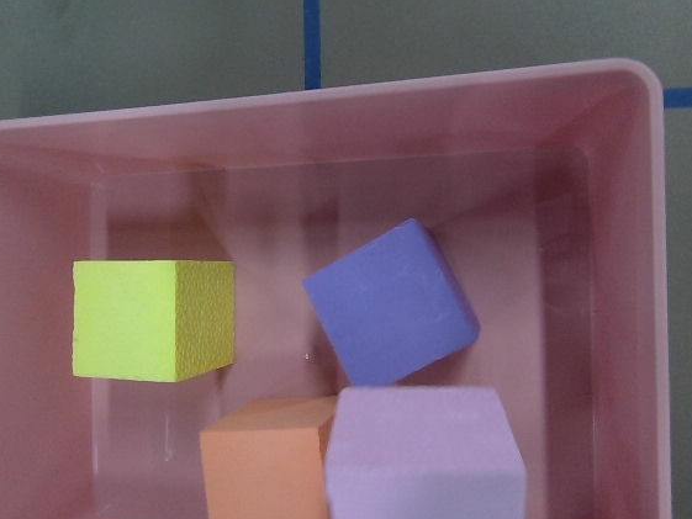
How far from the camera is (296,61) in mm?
334

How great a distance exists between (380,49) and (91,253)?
0.223m

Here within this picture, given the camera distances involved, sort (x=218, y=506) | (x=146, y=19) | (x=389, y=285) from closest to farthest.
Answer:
(x=389, y=285) → (x=218, y=506) → (x=146, y=19)

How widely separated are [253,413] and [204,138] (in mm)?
147

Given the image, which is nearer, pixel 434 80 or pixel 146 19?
pixel 434 80

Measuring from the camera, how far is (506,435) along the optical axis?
0.169m

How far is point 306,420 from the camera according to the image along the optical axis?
28.2cm

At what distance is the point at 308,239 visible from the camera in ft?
1.083

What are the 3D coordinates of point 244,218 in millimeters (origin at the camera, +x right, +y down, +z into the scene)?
(-60, -24, 341)

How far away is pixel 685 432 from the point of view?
11.03 inches

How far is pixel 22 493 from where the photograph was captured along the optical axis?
0.323m

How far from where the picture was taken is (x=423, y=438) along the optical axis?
0.171 m

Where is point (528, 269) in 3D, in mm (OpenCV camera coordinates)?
(96, 5, 297)

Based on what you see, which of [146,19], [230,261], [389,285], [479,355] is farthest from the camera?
[146,19]

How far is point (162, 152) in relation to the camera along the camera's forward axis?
0.310m

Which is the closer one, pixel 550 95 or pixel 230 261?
pixel 550 95

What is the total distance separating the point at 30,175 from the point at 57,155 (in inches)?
0.94

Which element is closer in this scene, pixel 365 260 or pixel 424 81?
pixel 424 81

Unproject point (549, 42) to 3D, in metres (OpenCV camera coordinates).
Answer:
(0.107, -0.114, 0.296)

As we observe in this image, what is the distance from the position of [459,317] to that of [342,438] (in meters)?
0.094

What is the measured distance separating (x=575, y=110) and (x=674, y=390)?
15.1 centimetres

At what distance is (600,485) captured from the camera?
28.4cm

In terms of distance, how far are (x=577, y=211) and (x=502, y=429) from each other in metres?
0.157
